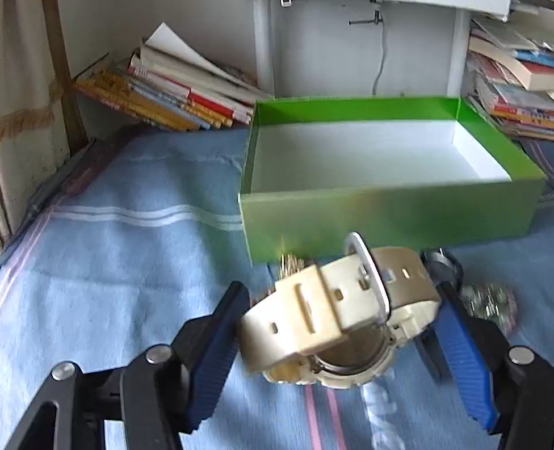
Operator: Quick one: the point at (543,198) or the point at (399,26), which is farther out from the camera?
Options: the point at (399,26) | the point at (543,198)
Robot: the point at (399,26)
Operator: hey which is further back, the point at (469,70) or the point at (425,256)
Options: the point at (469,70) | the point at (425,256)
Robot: the point at (469,70)
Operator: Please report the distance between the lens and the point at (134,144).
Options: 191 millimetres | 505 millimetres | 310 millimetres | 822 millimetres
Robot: 505 millimetres
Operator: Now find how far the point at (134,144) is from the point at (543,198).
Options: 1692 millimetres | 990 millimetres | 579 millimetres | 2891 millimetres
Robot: 579 millimetres
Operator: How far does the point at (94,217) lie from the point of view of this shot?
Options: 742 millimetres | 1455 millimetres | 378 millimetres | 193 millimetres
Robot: 378 millimetres
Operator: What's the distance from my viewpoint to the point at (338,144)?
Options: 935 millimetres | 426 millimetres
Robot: 426 millimetres
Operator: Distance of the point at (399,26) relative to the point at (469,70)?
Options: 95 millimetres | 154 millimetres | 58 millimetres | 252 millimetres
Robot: 154 millimetres
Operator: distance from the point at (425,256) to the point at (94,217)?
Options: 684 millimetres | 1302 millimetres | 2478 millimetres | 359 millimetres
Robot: 359 millimetres
